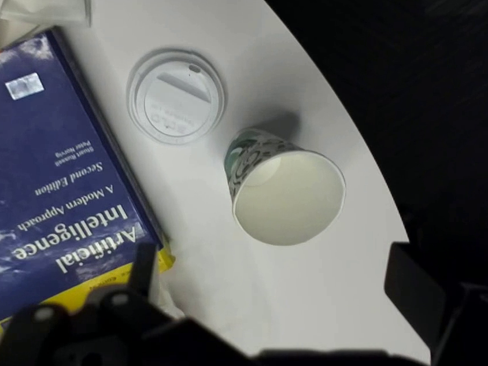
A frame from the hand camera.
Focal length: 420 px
what is distance of the book to the camera
Options: 35 cm | 61 cm | 107 cm | 20 cm
35 cm
20 cm wide hole, the lid pass or not
Options: Yes | No
Yes
Find the distance between the cup and the camera.
Options: 36 cm | 19 cm
36 cm
